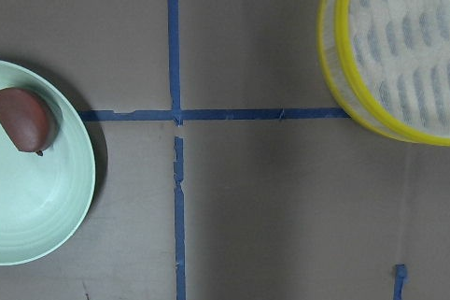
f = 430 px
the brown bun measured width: 0.04 metres
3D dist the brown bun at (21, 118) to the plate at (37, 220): 0.11 metres
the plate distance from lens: 0.45 metres
